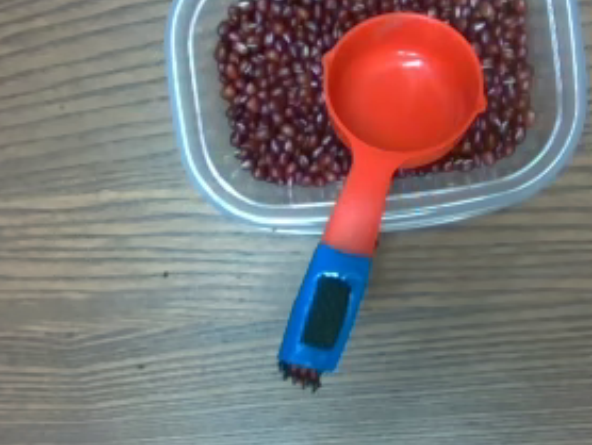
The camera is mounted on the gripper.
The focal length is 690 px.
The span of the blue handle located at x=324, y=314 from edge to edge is 2.3cm.
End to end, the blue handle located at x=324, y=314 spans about 4.3cm.
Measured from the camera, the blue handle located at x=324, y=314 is 25.6cm away.
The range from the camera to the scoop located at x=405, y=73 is 28.6cm.
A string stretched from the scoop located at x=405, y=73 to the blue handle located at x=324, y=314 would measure 10.4cm.
